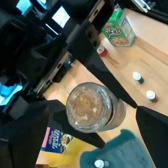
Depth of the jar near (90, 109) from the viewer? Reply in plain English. Maybe 11.5 cm.
